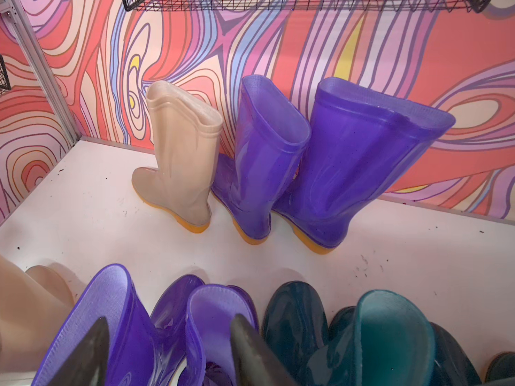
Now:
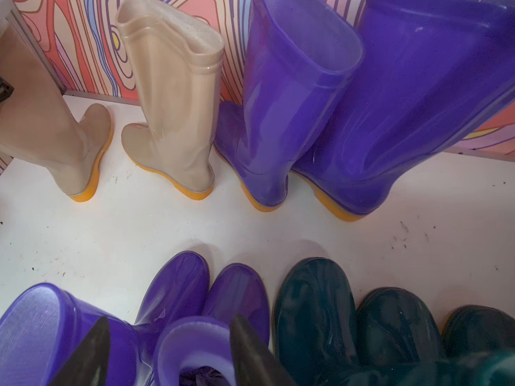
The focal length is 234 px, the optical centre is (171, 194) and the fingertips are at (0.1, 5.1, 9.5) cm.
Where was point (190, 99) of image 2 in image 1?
[196, 154]
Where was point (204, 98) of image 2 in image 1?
[207, 154]
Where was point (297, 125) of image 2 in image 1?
[273, 175]
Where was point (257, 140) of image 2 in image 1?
[245, 185]
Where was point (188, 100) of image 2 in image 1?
[194, 154]
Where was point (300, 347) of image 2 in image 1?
[286, 357]
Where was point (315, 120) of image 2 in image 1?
[285, 172]
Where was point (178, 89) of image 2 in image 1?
[187, 146]
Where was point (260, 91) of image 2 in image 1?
[247, 150]
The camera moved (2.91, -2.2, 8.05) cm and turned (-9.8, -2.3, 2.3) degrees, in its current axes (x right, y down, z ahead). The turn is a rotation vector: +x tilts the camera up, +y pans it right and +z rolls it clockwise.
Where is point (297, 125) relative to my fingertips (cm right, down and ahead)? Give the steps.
Match in image 1: (273, 175)
Lens distortion: small
With the camera's turn undone = (273, 175) rotated by (9.8, 2.3, -2.3) degrees = (286, 128)
Disparity in x = 286 − 297 = -11 px
Pixels from centre = 286 − 171 = 115 px
Depth = (focal length × move right − pixels from centre × move ahead) ÷ disparity = (234 × 2.91 − 115 × 8.05) ÷ (-11) = (680.94 − 925.75) ÷ (-11) = -244.81 ÷ (-11) = 22.3 cm
Right of the camera ≈ 12.0 cm
Down from the camera ≈ -6.1 cm
Offset = (right, down, depth) − fingertips = (12.0, -6.1, 22.3) − (0.1, 5.1, 9.5) = (11.9, -11.2, 12.8) cm
If I closed now, would that point be between the fingertips? no
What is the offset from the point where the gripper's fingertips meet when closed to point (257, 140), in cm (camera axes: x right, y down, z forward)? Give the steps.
Match in image 1: (245, 185)
Lens distortion: small
With the camera's turn undone = (245, 185) rotated by (9.8, 2.3, -2.3) degrees = (256, 141)
Disparity in x = 256 − 257 = -1 px, too small to triangulate
Estimated depth ≈ 30.2 cm
Right of the camera ≈ 11.1 cm
Down from the camera ≈ -6.5 cm
Offset = (right, down, depth) − fingertips = (11.1, -6.5, 30.2) − (0.1, 5.1, 9.5) = (11.0, -11.6, 20.7) cm
If I closed now, would that point be between the fingertips? no
